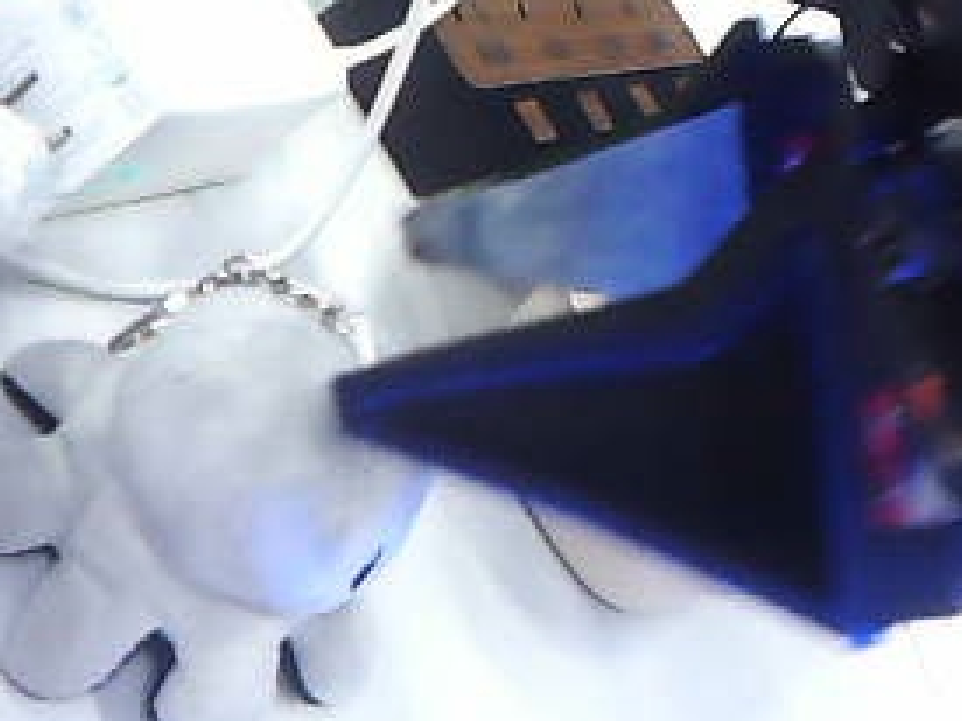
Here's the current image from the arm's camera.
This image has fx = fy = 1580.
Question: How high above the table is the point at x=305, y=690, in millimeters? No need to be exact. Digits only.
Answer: 0

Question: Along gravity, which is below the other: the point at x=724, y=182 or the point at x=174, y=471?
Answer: point at x=174, y=471

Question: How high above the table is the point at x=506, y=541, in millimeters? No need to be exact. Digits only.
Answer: 0

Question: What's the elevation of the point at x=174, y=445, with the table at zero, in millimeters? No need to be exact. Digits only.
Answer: 36

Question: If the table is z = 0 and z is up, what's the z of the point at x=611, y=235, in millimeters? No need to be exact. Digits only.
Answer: 86

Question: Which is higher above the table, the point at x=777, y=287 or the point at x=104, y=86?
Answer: point at x=777, y=287

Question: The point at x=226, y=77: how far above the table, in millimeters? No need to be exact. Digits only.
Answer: 42

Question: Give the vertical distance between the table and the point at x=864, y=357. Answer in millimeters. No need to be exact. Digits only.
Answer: 146

